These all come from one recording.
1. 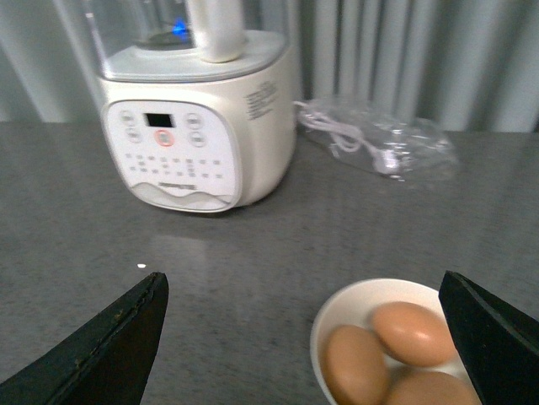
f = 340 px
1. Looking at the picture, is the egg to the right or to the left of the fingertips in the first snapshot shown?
right
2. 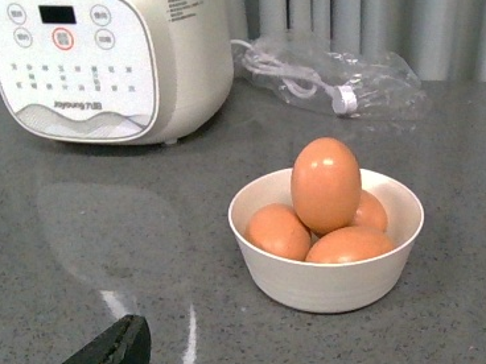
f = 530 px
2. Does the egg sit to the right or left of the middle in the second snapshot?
right
